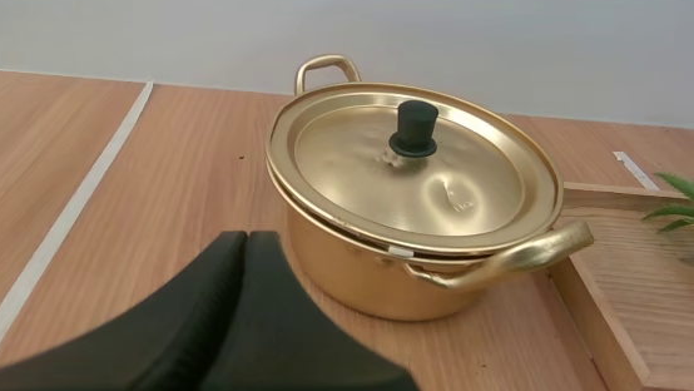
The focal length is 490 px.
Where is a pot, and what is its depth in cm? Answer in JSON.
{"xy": [422, 199], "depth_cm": 24.9}
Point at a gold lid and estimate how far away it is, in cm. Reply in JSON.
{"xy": [486, 193], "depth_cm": 25.8}
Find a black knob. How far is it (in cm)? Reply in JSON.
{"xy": [414, 143], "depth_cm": 27.4}
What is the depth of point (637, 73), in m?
0.472
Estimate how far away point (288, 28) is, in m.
0.460
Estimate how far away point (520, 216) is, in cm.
24.6
